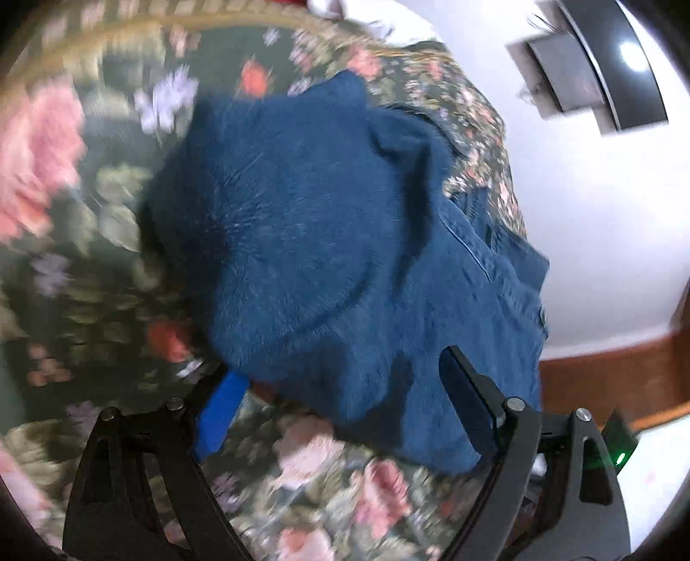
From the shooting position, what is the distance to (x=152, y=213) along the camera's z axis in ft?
0.225

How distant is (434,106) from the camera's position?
0.345 m

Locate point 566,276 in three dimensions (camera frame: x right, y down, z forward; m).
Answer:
(1.516, -0.010, 1.349)

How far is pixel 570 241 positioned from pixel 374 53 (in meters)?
1.660

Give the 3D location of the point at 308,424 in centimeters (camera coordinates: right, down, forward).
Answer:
(-2.1, 8.4, 13.5)

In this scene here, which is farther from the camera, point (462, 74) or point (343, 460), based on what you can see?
point (462, 74)

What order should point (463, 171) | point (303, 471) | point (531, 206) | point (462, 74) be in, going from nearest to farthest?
point (303, 471)
point (463, 171)
point (462, 74)
point (531, 206)

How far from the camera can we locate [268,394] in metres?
0.126

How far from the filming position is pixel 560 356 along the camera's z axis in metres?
1.667

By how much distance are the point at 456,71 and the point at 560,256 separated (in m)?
1.464

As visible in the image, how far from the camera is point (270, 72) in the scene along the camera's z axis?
10.4cm

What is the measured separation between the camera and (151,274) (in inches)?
2.87

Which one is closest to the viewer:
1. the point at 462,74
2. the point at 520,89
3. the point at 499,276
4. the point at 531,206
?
the point at 499,276

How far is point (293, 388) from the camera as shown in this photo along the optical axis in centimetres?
10.5

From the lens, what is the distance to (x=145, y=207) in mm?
67

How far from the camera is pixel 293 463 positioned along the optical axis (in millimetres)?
121

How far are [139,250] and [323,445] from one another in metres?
0.139

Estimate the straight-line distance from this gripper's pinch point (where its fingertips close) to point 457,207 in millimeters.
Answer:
177

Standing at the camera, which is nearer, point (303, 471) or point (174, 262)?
point (174, 262)

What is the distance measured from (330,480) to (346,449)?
0.024 m

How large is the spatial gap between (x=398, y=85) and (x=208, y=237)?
29.4 centimetres

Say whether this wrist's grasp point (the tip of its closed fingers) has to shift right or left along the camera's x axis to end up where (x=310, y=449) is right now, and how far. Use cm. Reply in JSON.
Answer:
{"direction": "left", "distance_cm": 2.0}

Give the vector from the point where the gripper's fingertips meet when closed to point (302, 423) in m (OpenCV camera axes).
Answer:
(-0.025, 0.048, 0.002)

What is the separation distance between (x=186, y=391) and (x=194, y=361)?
0.60 inches

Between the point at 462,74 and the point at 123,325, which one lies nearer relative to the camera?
the point at 123,325

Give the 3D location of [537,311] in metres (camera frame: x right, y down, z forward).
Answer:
(0.258, 0.046, 0.287)

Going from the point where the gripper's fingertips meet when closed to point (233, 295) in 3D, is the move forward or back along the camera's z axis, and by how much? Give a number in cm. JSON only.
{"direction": "back", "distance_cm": 5.0}
